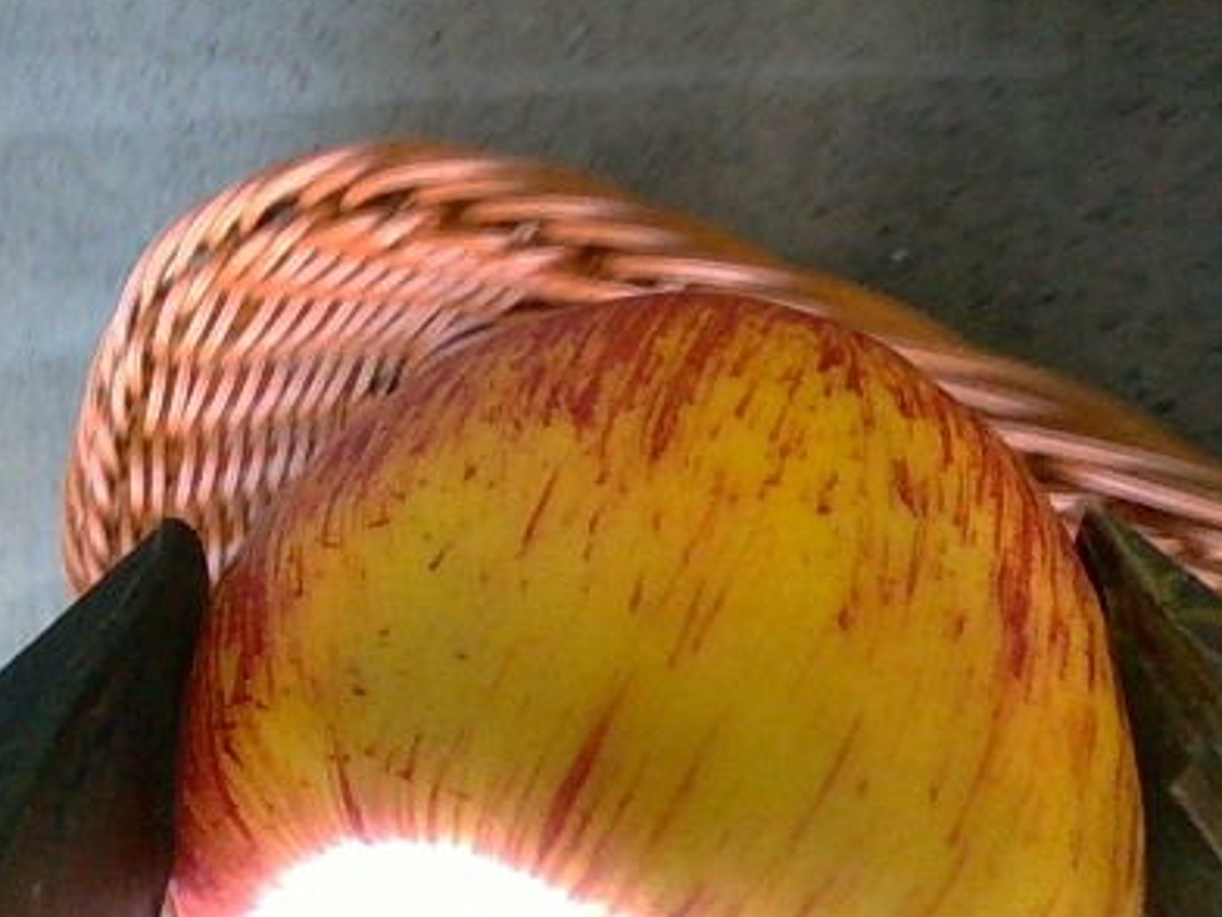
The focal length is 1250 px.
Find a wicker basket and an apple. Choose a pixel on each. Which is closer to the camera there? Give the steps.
Wicker basket: at (275, 360), depth ≈ 27.2 cm
Apple: at (656, 684), depth ≈ 7.0 cm
Comparison: 7.0 < 27.2
Closer: apple
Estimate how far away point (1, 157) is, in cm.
42.0
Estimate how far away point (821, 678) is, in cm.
7.0
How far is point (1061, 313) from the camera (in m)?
0.198
